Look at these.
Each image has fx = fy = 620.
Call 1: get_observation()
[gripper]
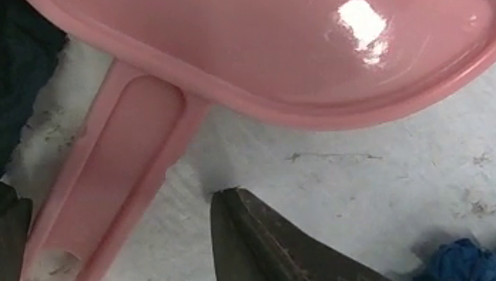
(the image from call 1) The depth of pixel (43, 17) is 0.120 meters.
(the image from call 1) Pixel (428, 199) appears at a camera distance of 0.164 meters.
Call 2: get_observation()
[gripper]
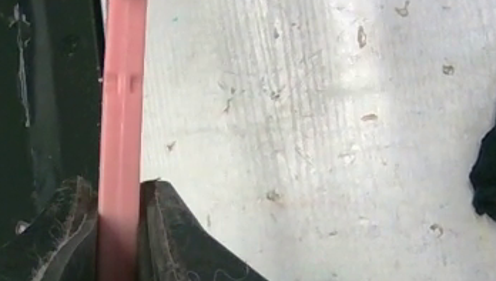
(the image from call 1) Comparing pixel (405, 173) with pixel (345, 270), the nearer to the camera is pixel (345, 270).
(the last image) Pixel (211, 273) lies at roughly 0.089 meters from the camera.
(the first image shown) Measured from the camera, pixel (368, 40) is 0.135 meters away.
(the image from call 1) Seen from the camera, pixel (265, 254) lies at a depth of 0.098 meters.
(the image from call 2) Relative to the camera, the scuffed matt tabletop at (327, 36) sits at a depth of 0.345 meters.
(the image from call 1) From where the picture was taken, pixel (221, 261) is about 0.139 meters away.
